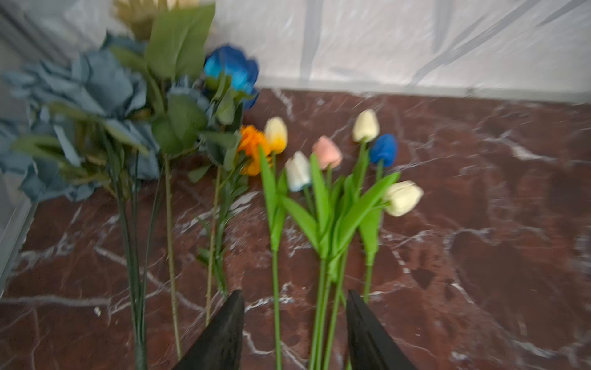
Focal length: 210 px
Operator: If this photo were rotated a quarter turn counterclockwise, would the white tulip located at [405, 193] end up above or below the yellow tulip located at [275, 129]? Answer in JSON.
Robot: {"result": "above"}
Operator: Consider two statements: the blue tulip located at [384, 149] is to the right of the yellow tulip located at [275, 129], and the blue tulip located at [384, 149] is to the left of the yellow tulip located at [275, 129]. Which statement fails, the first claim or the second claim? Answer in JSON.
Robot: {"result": "the second claim"}
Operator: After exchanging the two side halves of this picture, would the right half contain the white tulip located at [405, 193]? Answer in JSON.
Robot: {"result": "no"}
